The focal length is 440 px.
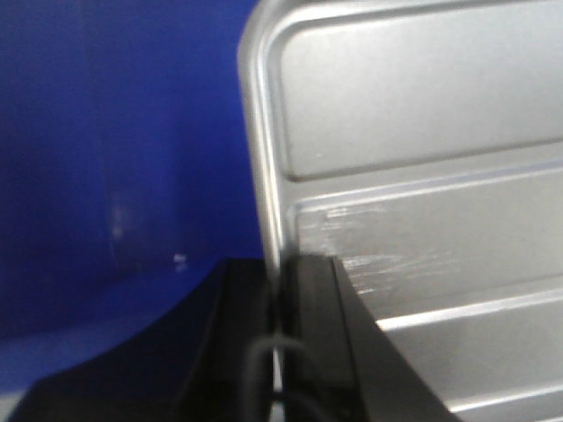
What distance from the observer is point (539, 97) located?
123 mm

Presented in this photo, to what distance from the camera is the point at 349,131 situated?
11.5 centimetres

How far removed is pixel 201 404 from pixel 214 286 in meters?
0.042

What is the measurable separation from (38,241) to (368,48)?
28.6cm

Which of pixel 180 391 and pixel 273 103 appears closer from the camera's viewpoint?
pixel 180 391

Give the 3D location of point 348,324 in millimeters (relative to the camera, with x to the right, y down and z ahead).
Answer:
(12, 21, 83)

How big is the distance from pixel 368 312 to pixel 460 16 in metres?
0.080

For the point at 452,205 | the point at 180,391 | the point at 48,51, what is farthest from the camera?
the point at 48,51

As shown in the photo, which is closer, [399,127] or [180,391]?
[180,391]

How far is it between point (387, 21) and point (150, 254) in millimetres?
259

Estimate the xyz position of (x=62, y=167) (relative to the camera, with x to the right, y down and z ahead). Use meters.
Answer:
(-0.159, -0.032, 0.319)

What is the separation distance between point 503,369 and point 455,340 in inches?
0.87

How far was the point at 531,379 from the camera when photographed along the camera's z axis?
0.514 ft

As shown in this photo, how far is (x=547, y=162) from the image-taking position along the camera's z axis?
0.424 feet

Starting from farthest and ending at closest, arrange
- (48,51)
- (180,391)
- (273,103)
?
(48,51) → (273,103) → (180,391)

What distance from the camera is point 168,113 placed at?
0.333 m

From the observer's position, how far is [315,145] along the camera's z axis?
0.373ft

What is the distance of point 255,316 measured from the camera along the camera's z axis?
0.282 feet

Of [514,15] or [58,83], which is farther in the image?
[58,83]

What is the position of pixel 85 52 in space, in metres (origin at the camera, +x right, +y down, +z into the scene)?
(-0.147, -0.120, 0.329)

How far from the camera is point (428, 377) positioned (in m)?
0.148

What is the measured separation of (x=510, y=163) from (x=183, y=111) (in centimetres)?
25.6

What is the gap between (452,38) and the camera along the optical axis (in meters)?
0.115
